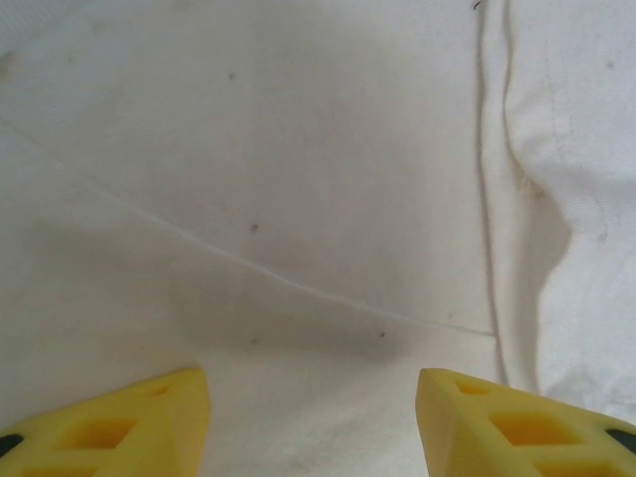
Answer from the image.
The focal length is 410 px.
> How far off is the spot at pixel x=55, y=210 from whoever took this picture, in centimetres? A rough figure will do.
about 8 cm
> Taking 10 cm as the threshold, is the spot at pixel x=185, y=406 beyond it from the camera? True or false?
false
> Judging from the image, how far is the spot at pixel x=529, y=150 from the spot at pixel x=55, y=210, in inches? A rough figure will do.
about 5 in
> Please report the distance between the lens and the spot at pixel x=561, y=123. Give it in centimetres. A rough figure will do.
about 12 cm
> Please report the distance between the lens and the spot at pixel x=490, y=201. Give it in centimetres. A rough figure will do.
about 11 cm
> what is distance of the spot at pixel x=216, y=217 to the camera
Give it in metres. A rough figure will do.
about 0.09 m
